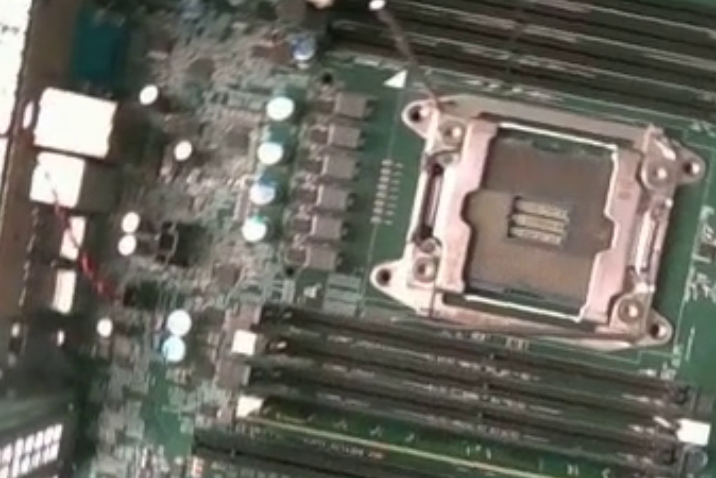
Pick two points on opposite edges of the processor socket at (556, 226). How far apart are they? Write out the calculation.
Real size: about 8.5 cm
Opposite edges: (416, 201), (664, 246)
Size in pixels = sqrt((664 - 416)^2 + (246 - 201)^2) = 252 px
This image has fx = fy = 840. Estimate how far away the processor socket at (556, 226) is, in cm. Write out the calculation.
Depth = focal length * real size / size in pixels = 840 * 8.5 / 252 = 28.3 cm
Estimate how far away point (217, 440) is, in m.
0.283
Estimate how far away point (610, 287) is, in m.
0.281
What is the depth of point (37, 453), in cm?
26.5
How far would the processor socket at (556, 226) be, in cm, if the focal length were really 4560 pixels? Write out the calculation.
Depth = focal length * real size / size in pixels = 4560 * 8.5 / 252 = 153.8 cm
